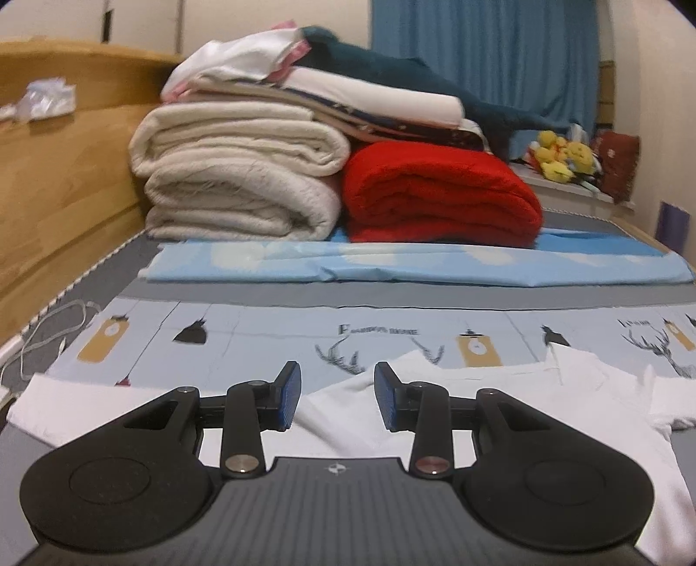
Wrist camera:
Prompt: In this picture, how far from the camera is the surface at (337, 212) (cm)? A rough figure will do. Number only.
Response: 79

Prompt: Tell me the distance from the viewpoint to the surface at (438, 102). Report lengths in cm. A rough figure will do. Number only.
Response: 72

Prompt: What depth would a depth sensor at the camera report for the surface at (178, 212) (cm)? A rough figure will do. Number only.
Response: 77

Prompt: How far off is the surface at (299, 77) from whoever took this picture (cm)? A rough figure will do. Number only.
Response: 73

